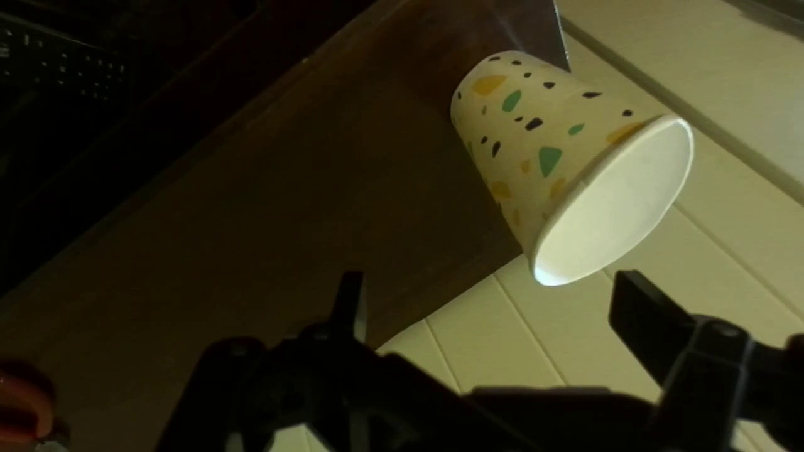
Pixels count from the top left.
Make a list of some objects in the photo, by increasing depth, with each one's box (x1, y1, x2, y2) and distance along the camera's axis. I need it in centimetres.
1. spotted paper cup: [451, 51, 693, 286]; 19.8 cm
2. black keyboard: [0, 13, 131, 104]; 37.0 cm

